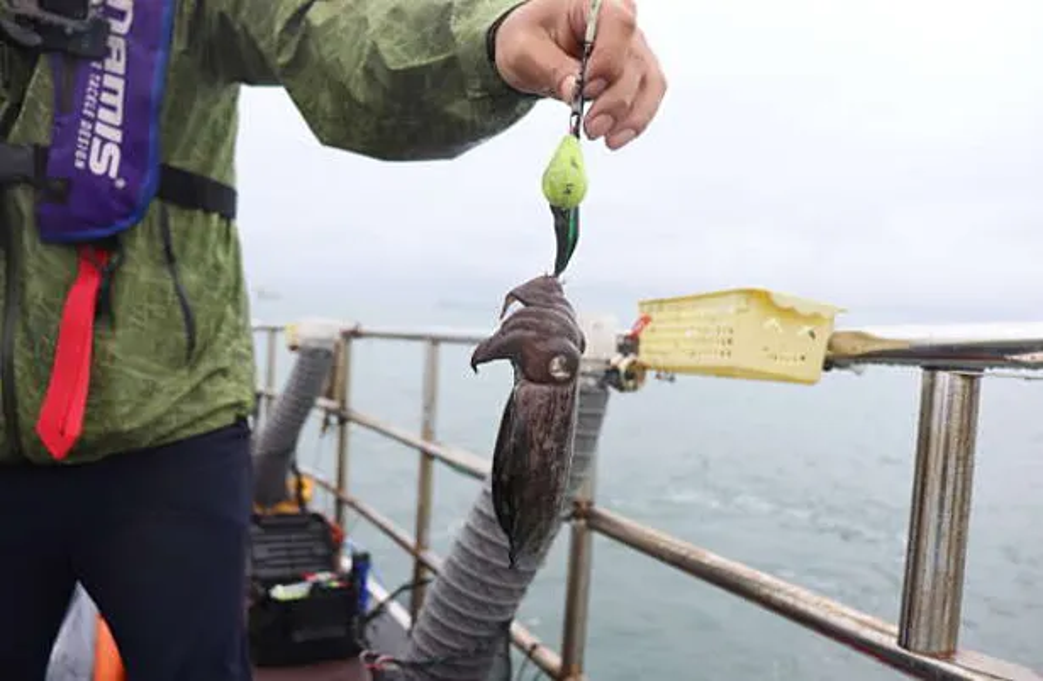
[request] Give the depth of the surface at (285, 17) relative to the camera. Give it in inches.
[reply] That's 40.0 inches.
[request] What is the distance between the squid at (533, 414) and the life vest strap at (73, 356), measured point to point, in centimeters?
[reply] 47.5 centimeters or so.
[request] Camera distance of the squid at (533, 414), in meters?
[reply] The camera is 0.895 meters from the squid at (533, 414).
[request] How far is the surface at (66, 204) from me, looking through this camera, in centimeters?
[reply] About 107.8 centimeters.
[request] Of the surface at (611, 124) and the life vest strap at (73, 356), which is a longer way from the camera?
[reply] The life vest strap at (73, 356) is the farther one.
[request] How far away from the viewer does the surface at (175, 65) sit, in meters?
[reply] Roughly 1.112 meters.
